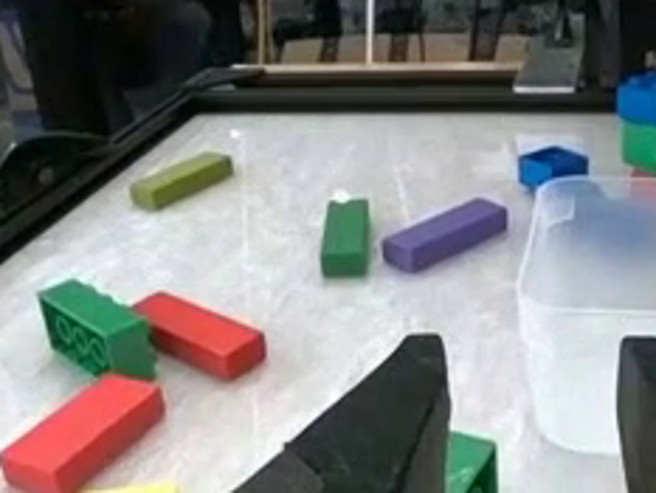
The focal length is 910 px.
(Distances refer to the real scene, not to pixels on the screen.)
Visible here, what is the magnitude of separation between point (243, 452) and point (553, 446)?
12.4cm

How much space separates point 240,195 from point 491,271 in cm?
20.6

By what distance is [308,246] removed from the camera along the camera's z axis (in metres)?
0.544

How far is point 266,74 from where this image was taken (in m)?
0.865

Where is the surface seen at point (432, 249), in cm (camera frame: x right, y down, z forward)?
(5.9, 0.1, 50.3)

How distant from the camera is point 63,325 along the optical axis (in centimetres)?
44.4

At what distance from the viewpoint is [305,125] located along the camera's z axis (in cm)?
74.5

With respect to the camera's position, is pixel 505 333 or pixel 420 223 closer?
pixel 505 333

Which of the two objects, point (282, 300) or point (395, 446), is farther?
point (282, 300)

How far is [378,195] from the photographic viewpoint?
601mm

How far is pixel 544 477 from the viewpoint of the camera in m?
0.338

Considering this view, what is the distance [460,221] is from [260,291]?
12.0cm

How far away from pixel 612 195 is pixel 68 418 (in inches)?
10.11

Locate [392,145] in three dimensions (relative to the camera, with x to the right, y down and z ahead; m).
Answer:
(0.050, -0.076, 0.682)

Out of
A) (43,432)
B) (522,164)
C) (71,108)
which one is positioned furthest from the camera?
(71,108)

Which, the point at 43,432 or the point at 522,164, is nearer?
the point at 43,432

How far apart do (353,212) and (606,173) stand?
0.597 feet

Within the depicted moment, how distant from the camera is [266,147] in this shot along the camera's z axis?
0.711 m

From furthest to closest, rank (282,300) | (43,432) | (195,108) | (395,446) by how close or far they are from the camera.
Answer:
1. (195,108)
2. (282,300)
3. (43,432)
4. (395,446)

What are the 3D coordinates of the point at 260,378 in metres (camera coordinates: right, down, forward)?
(-0.030, 0.060, 0.422)

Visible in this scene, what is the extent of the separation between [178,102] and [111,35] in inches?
57.32

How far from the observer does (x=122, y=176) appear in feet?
2.237

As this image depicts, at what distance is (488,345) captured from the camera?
1.395 feet
